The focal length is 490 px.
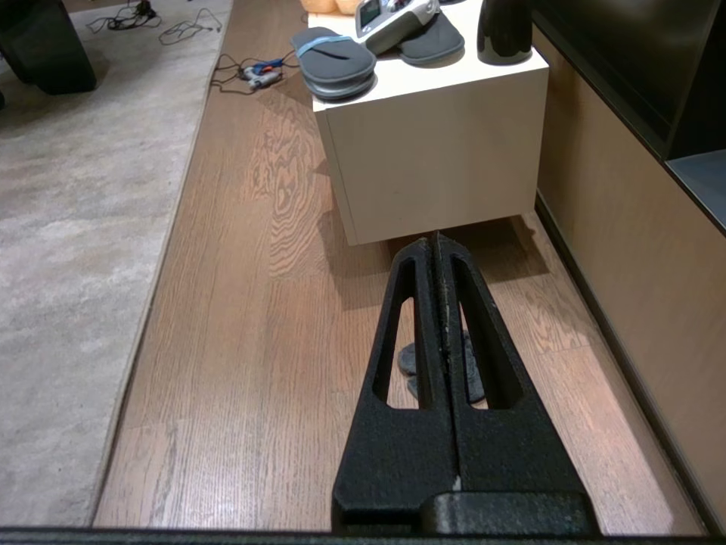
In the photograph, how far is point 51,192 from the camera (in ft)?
4.82

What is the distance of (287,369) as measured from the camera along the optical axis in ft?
3.01

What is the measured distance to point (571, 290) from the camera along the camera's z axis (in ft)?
3.08

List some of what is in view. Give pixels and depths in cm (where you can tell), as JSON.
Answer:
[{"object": "cloth", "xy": [407, 359]}, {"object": "floor", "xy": [247, 341], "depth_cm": 98.3}]

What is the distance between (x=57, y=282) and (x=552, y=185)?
115.5 centimetres

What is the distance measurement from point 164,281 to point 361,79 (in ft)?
2.22

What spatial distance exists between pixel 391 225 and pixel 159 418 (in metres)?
0.55

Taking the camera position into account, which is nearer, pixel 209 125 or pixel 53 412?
pixel 53 412

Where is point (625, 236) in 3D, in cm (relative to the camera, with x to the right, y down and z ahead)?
(40.1, -5.6, 71.9)

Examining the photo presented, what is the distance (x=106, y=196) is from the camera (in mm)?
1412

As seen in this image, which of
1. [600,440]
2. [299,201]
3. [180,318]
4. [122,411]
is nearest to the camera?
[600,440]

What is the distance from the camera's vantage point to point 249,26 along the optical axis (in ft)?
7.15

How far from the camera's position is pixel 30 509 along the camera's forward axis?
0.81 meters

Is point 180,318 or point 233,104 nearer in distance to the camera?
point 180,318

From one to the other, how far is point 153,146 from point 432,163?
1.09 meters

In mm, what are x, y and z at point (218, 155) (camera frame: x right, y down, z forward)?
(-441, -357, 1486)

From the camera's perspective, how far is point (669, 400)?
0.67m

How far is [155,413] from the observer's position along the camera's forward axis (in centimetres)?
90.2
